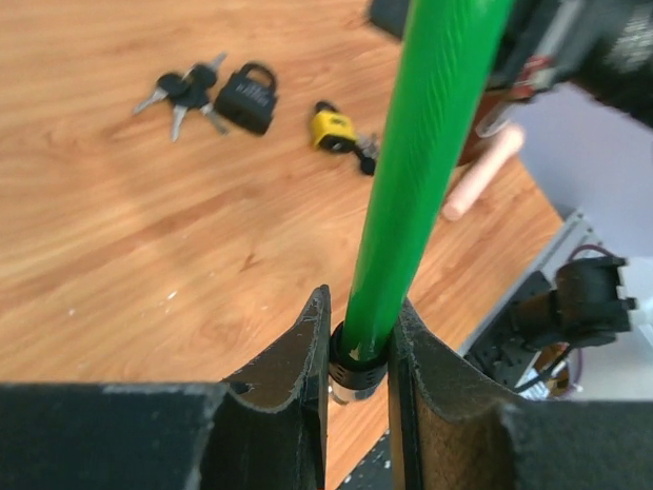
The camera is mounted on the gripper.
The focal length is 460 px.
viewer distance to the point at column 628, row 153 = 66 cm
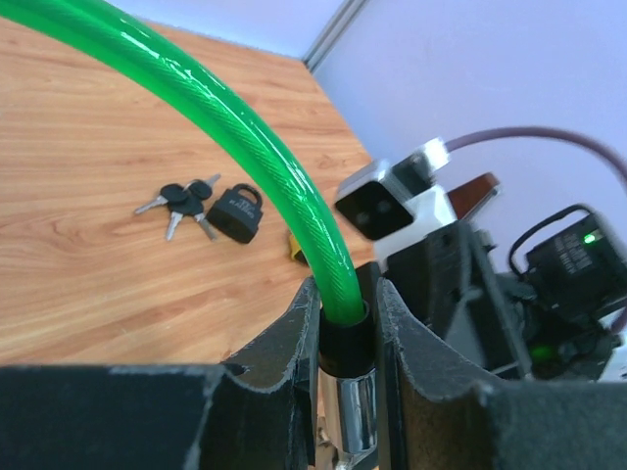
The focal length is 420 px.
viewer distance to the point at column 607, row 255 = 23 cm
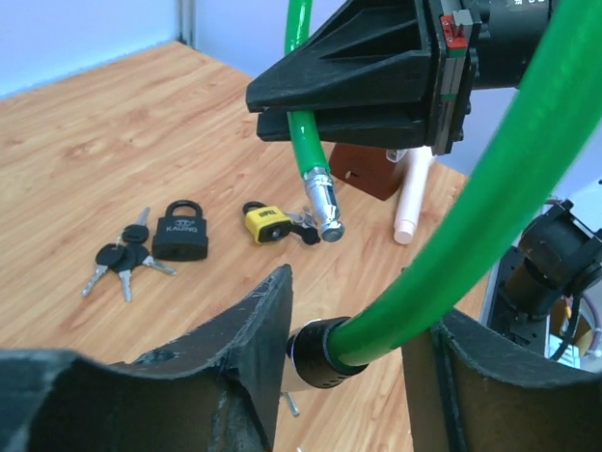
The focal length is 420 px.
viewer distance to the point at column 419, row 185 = 60 cm
